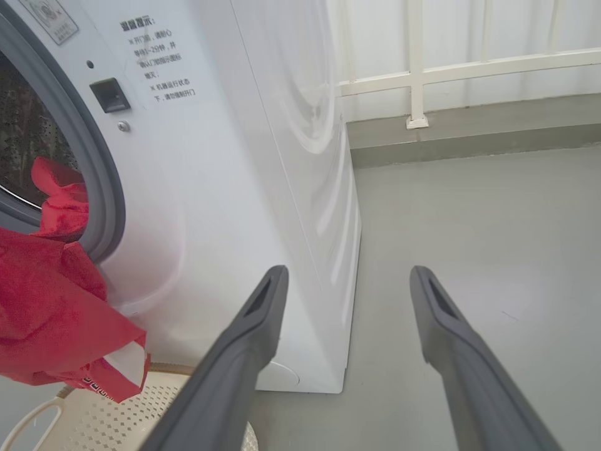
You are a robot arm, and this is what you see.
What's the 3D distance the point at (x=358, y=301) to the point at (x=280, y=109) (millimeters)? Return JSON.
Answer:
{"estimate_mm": 445}
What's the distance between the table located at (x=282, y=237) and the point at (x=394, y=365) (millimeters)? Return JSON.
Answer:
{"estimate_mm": null}
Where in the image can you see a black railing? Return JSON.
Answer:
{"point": null}
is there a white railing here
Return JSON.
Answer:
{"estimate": true}
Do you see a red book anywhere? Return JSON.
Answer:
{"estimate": false}
